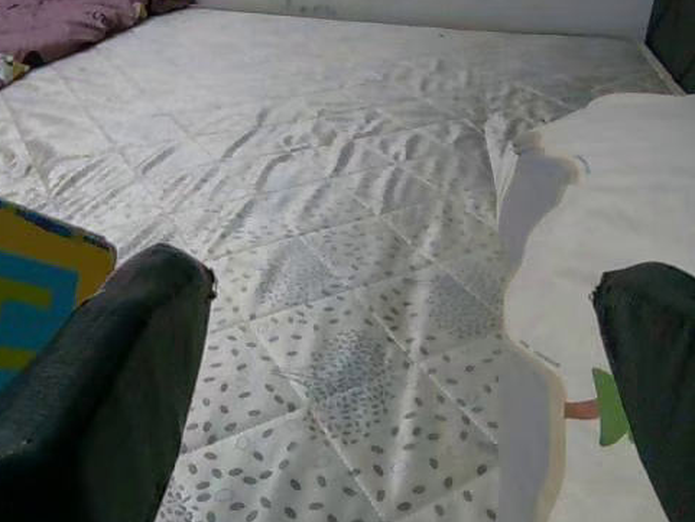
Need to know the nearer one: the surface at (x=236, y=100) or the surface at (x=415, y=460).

Looks like the surface at (x=415, y=460).

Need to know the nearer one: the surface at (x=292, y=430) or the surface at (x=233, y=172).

Looks like the surface at (x=292, y=430).

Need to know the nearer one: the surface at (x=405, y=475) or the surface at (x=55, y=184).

Looks like the surface at (x=405, y=475).

